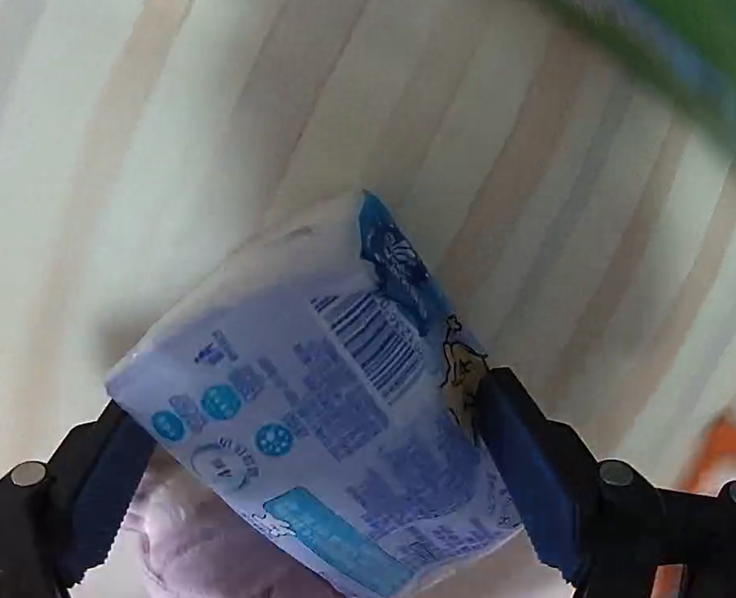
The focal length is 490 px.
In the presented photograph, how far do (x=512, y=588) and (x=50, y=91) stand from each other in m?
0.188

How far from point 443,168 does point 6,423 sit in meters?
0.120

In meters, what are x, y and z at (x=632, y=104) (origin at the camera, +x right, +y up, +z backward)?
(0.060, 0.040, -0.091)

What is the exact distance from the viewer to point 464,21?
8.1 cm

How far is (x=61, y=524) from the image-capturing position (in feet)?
0.205

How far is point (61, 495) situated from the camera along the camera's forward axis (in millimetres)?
67

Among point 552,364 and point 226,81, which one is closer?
point 226,81

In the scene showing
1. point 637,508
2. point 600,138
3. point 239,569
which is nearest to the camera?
point 637,508

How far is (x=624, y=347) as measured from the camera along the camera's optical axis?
0.110m

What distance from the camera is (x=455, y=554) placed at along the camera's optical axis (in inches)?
4.67

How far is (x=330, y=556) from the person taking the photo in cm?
11.6

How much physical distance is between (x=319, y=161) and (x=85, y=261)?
0.051 m

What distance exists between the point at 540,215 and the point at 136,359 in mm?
88

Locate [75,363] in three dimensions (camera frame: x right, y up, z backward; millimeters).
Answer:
(-64, -16, -94)

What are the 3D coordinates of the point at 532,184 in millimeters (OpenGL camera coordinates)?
(33, 22, -93)

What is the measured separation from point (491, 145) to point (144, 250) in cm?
7.0

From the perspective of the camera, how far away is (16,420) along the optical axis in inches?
3.81

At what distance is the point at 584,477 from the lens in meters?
0.079

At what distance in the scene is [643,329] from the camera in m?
0.109

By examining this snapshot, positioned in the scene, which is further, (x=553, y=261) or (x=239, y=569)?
(x=239, y=569)

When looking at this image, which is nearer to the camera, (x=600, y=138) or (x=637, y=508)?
(x=637, y=508)

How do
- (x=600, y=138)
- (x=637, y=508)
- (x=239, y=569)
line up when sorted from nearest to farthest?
1. (x=637, y=508)
2. (x=600, y=138)
3. (x=239, y=569)

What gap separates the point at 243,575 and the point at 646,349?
0.125m
